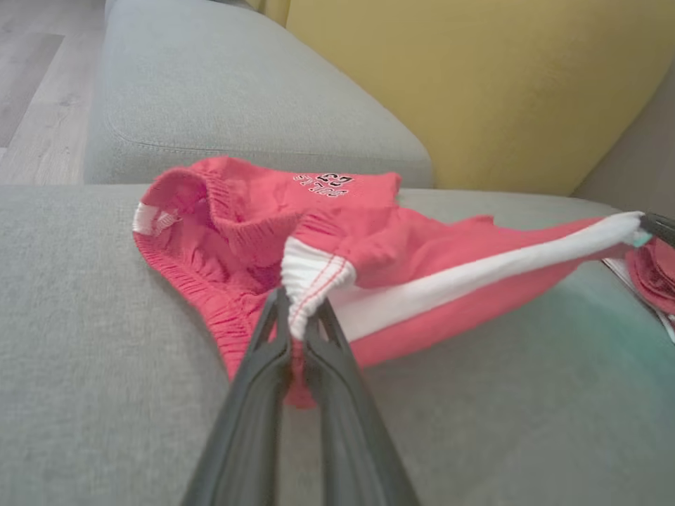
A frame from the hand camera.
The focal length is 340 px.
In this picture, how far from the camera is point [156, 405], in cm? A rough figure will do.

about 14 cm

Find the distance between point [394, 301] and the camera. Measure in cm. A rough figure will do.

about 13 cm

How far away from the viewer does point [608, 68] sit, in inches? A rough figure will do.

about 22 in

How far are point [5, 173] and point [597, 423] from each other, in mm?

about 1136 mm

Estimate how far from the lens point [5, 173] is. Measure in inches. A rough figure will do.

about 29 in

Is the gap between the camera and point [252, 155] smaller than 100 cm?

yes

